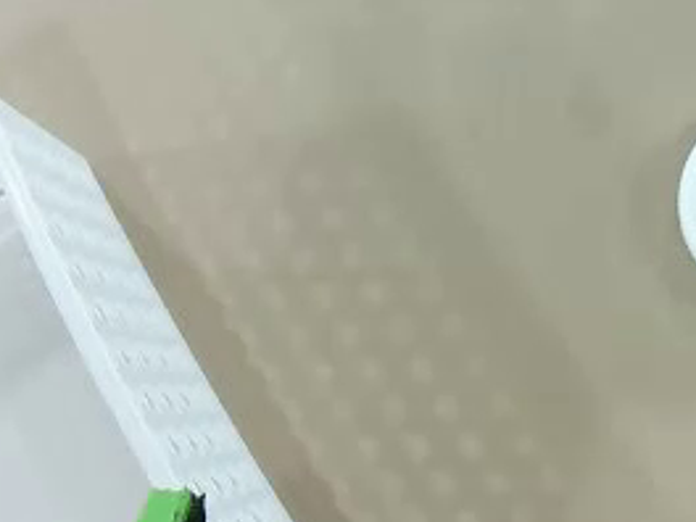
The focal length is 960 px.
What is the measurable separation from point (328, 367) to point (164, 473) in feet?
0.25

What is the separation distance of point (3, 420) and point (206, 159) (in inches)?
4.02

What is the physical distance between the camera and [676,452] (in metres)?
0.23

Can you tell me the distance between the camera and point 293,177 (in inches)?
10.52

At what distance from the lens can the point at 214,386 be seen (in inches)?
10.54

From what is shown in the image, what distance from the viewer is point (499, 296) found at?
0.822 feet

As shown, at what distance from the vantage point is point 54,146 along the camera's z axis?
0.835 feet

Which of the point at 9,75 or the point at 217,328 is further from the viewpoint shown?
the point at 9,75

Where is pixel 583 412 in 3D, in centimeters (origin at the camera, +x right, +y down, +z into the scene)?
(6.1, 4.0, 24.2)

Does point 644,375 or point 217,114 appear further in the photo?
point 217,114

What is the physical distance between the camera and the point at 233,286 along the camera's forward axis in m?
0.27

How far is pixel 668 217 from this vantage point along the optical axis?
24.2cm

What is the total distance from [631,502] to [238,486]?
10.2 cm

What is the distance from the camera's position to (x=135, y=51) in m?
0.28

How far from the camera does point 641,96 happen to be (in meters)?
0.25

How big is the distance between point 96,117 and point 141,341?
3.36 inches

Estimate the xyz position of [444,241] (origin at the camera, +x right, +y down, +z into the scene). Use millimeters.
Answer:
(26, -5, 255)

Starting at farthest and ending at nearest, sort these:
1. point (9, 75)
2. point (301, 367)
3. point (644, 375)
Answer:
point (9, 75) → point (301, 367) → point (644, 375)

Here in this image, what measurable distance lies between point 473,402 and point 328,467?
4.4 cm

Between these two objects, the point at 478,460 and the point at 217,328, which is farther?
the point at 217,328

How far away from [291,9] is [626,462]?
6.25 inches

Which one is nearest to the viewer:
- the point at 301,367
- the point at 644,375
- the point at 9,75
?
the point at 644,375

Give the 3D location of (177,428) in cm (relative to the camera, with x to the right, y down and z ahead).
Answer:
(-4.1, 3.9, 22.1)
